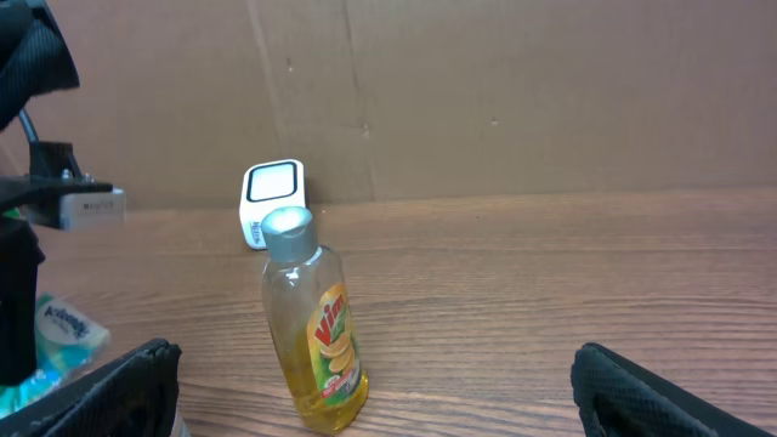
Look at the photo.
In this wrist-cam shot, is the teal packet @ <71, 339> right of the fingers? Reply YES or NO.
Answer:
NO.
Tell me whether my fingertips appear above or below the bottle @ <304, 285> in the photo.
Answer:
Below.
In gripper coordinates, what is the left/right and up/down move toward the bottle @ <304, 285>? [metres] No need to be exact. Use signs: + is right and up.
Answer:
-0.05, -0.07
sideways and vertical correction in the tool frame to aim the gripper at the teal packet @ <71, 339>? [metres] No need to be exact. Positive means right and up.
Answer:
-0.18, -0.08
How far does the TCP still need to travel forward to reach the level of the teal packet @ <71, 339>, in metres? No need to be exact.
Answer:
0.10
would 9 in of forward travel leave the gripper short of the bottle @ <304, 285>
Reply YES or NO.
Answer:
NO.
